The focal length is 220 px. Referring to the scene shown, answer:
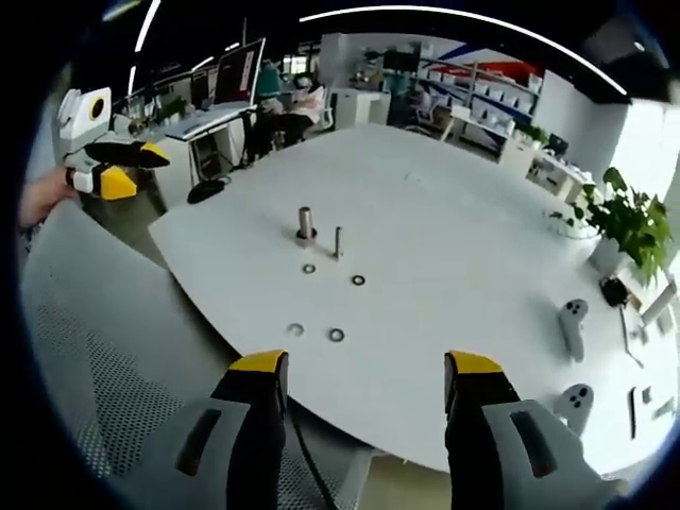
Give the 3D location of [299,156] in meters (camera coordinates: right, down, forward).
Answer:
(-0.193, -0.322, 0.668)

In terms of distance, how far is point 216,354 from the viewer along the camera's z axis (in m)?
0.229

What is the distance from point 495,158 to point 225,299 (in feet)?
16.277

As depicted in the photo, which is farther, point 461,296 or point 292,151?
point 292,151

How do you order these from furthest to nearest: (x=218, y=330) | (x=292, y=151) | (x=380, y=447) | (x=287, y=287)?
1. (x=292, y=151)
2. (x=287, y=287)
3. (x=218, y=330)
4. (x=380, y=447)

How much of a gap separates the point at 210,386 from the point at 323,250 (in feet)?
0.900

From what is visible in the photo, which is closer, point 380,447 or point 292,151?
point 380,447

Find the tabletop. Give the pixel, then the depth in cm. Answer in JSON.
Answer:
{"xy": [446, 213], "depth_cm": 49.7}

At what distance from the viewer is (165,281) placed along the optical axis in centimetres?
28.9

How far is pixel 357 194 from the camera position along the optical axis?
511 mm

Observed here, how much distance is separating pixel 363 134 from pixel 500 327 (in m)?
0.932

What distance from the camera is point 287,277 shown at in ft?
1.072

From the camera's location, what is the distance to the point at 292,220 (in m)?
0.425

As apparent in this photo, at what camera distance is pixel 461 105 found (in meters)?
3.857

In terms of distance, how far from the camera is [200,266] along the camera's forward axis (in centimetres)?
32.3

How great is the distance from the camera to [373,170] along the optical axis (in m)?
0.618

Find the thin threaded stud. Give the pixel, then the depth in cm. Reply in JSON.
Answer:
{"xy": [337, 241], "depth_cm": 33.6}

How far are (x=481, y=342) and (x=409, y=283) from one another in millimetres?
146

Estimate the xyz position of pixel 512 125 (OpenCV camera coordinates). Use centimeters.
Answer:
(212.4, -178.3, 217.0)
